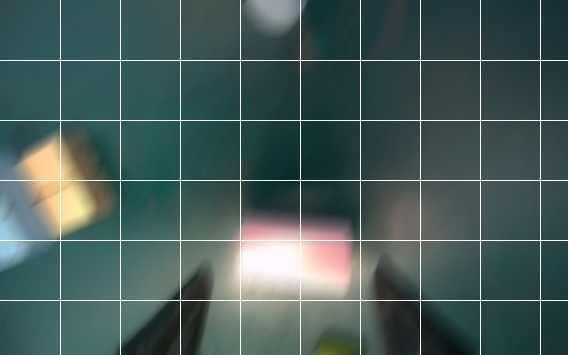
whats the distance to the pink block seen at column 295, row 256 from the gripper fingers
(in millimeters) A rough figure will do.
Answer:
Roughly 15 mm
